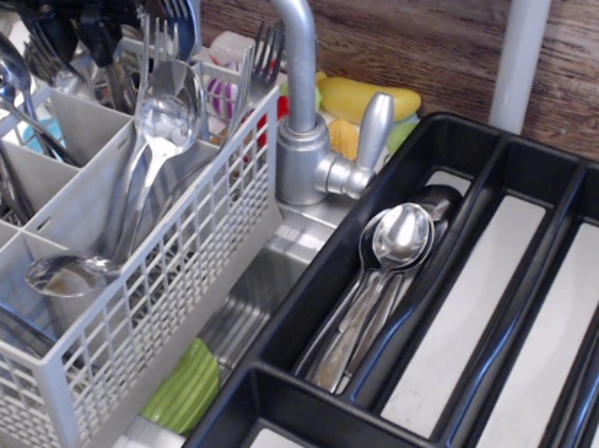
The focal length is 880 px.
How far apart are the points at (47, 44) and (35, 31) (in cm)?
1.4
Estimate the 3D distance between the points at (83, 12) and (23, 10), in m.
0.037
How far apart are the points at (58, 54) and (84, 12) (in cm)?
5.6
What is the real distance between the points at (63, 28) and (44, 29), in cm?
2.5
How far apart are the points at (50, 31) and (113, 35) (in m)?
0.041
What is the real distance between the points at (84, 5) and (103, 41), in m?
0.026
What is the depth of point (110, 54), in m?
0.573
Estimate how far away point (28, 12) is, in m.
0.547
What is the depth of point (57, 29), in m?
0.578
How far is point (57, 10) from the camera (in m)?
0.553
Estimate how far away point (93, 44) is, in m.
0.561
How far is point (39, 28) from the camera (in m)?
0.558
